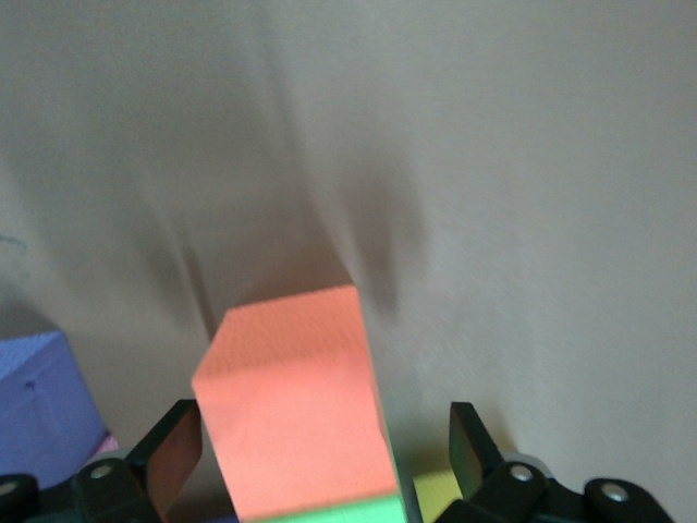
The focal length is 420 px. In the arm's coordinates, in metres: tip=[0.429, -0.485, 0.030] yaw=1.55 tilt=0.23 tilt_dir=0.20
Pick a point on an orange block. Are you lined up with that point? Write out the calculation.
Orange block: at (294, 409)
Spot straight below the gripper: (325, 425)
Gap right in the picture ≈ -0.009 m
Gap up in the picture ≈ 0.025 m
Picture right, in the arm's axes = (cos(yaw), sin(yaw)) = (cos(1.55), sin(1.55)) = (0.021, 1.000)
Picture up, in the arm's axes = (-sin(yaw), cos(yaw)) = (-1.000, 0.021)
Move = gap right × picture right + gap up × picture up = -0.009 × (0.021, 1.000) + 0.025 × (-1.000, 0.021) = (-0.025, -0.008) m
Target = tip + move = (0.429, -0.485) + (-0.025, -0.008) = (0.404, -0.493) m
Length of the move = √((-0.025)² + (-0.008)²) = 0.026 m
Lined up (within 0.02 m)? 0.026 ≥ 0.02, so no
